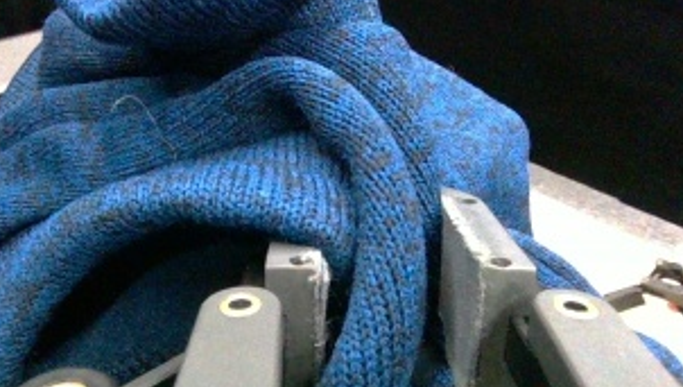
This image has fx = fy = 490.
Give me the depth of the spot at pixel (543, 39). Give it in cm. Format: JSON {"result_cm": 131.9}
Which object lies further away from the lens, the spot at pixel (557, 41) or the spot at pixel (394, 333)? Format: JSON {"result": "spot at pixel (557, 41)"}
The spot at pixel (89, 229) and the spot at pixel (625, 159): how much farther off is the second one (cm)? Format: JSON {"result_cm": 125.1}
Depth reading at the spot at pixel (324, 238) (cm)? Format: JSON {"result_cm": 8.0}
